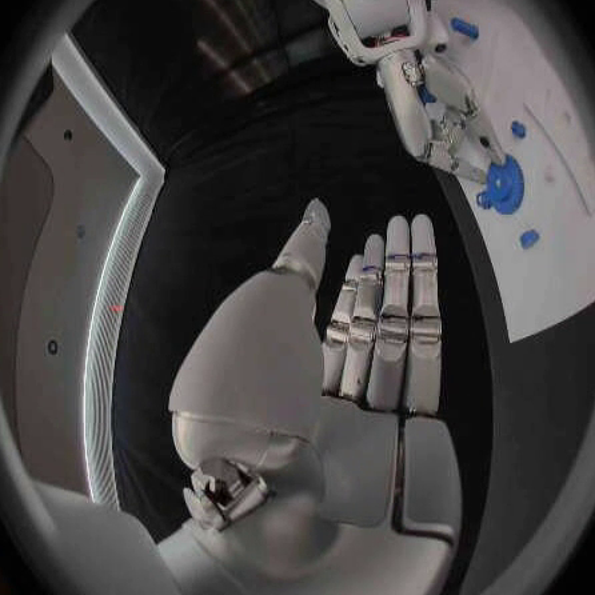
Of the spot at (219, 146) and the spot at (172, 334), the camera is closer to the spot at (172, 334).
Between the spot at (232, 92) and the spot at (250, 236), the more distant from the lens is the spot at (232, 92).
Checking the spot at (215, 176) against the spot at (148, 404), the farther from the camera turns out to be the spot at (215, 176).
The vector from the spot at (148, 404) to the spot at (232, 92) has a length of 1.62 meters.
